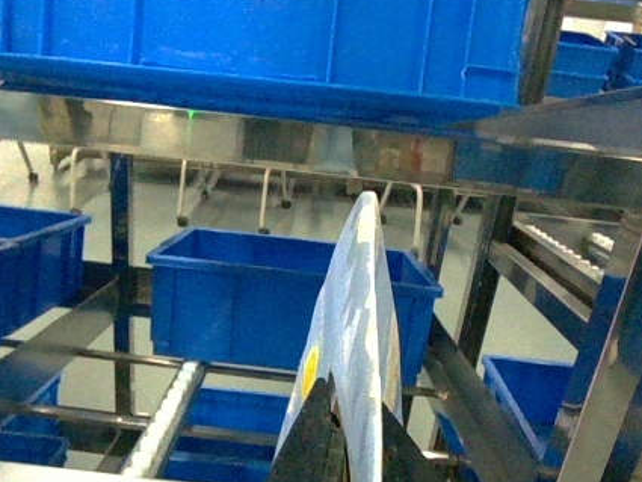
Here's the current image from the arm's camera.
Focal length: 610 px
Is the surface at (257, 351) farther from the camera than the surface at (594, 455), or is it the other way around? the surface at (257, 351)
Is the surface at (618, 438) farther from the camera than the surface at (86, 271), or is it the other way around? the surface at (86, 271)
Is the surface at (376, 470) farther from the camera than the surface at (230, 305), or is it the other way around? the surface at (230, 305)
